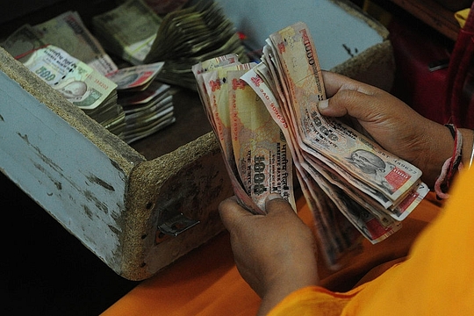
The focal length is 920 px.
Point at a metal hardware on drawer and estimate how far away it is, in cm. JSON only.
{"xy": [177, 225], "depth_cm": 76.8}
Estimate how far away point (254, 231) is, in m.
0.69
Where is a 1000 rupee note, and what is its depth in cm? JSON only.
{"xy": [307, 177], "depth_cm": 72.5}
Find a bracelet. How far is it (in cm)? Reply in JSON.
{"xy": [449, 164], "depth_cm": 74.8}
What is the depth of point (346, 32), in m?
0.99
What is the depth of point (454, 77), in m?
0.93
